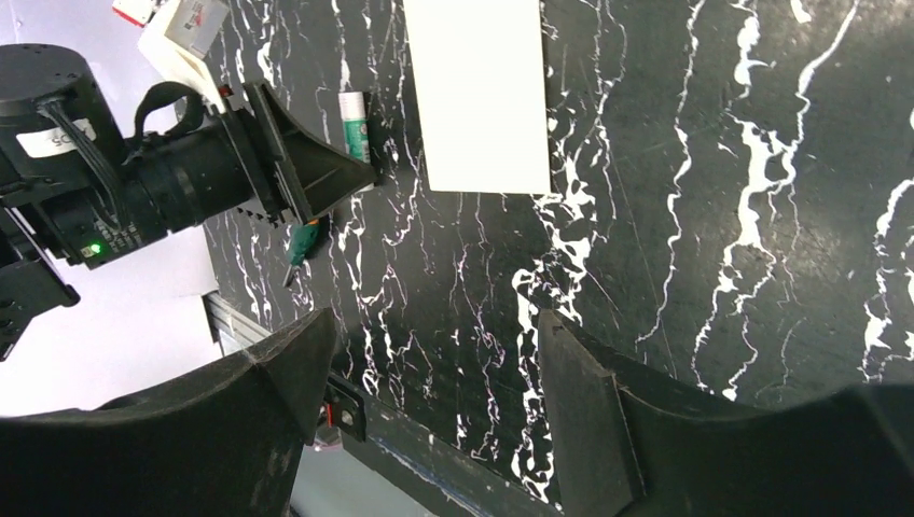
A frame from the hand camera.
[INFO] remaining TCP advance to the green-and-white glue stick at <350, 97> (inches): 11
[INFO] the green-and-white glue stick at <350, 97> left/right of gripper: left
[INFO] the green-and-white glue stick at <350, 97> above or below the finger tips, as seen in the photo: above
